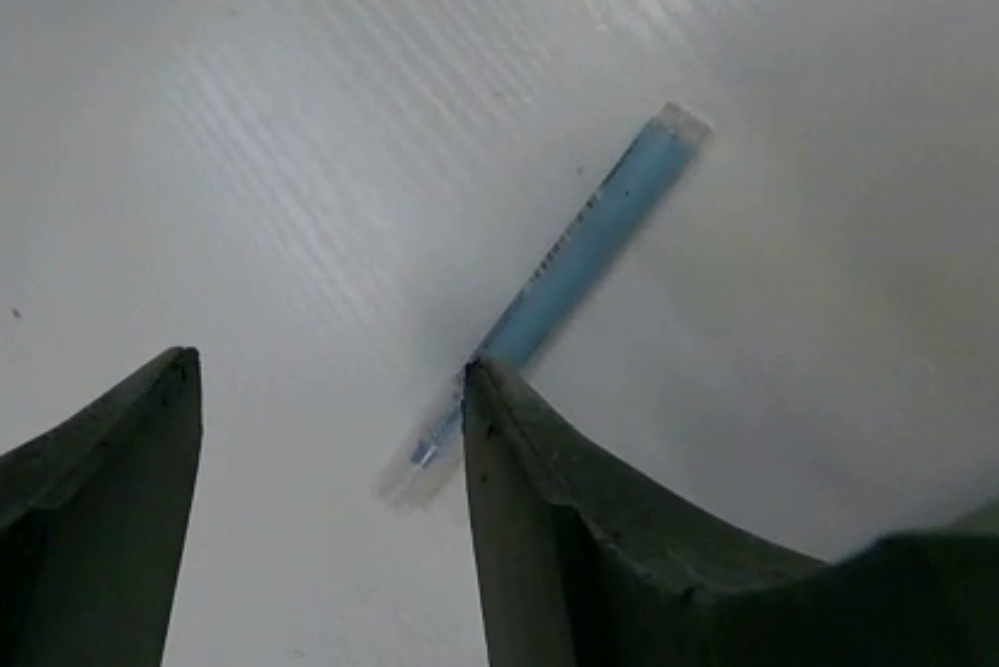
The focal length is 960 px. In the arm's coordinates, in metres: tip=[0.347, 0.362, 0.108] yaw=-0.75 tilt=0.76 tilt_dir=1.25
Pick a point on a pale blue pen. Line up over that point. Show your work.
Pale blue pen: at (665, 146)
Spot straight below the gripper: (474, 267)
Error right in the picture: about 0.042 m
Error up in the picture: about 0.031 m
Picture right, in the arm's axes = (cos(yaw), sin(yaw)) = (cos(-0.75), sin(-0.75)) = (0.732, -0.682)
Picture up, in the arm's axes = (-sin(yaw), cos(yaw)) = (0.682, 0.732)
Move = error right * picture right + error up * picture up = 0.042 * (0.732, -0.682) + 0.031 * (0.682, 0.732) = (0.052, -0.006) m
Goal = tip + move = (0.347, 0.362) + (0.052, -0.006) = (0.399, 0.356) m
Length of the move = sqrt(0.052^2 + (-0.006)^2) = 0.052 m
Lined up to begin with (within 0.02 m)? 0.052 >= 0.02, so no
